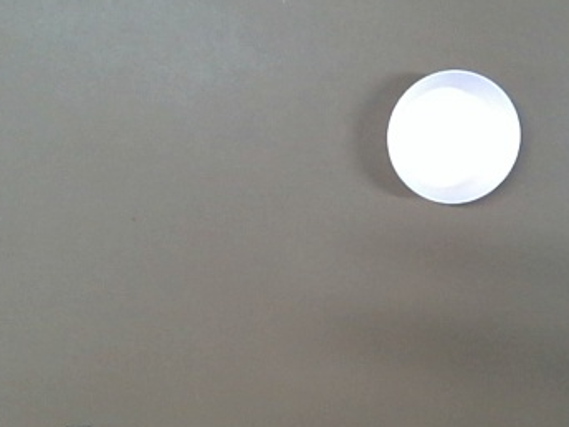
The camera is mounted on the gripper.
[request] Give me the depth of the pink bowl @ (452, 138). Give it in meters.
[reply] 0.608 meters
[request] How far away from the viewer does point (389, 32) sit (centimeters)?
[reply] 61.1 centimeters
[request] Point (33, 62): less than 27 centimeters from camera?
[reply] No
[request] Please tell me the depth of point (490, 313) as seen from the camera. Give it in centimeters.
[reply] 63.3 centimeters
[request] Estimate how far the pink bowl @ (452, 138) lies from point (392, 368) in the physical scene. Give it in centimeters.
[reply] 24.0 centimeters
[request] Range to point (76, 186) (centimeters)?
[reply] 65.7 centimeters
